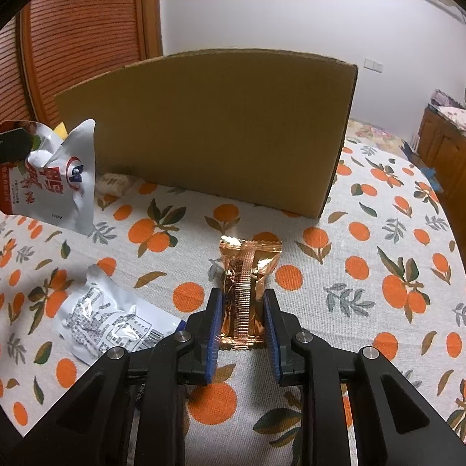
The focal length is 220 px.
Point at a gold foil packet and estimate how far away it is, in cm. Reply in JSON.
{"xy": [248, 261], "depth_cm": 11.7}
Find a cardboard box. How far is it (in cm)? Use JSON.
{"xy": [244, 125], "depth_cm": 13.2}
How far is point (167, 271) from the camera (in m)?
0.14
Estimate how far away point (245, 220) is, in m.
0.17
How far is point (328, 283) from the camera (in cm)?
13.7
